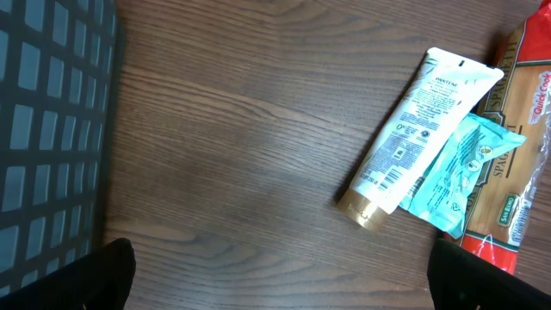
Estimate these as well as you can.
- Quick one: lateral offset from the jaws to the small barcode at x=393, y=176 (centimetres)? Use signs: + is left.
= -11.4
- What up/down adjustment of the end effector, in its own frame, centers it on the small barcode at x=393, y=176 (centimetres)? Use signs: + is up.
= -6.5
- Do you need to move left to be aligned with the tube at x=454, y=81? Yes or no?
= no
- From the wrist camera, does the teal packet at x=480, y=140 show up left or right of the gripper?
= right
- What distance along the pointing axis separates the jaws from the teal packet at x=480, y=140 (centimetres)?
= 18.6
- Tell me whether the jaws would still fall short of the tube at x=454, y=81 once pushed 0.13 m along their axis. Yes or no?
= yes
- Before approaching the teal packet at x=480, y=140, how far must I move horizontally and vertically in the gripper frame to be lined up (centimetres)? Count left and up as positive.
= -20.5, -3.6
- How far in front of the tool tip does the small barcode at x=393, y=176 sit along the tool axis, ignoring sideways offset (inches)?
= 6.5
